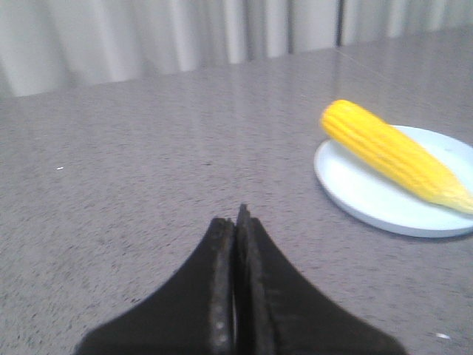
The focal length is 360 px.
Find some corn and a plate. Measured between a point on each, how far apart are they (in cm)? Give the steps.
Corn: pixel (388, 151), depth ~ 37.2 cm
Plate: pixel (365, 194), depth ~ 37.7 cm
Gap across the image ~ 4.9 cm
Depth gap = 37.7 - 37.2 = 0.5 cm
Total distance = sqrt(gap across the image**2 + depth gap**2) = sqrt(4.9**2 + 0.5**2) = 4.9 cm
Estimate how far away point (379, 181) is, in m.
0.393
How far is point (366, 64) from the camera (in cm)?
69.1
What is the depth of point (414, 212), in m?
0.351
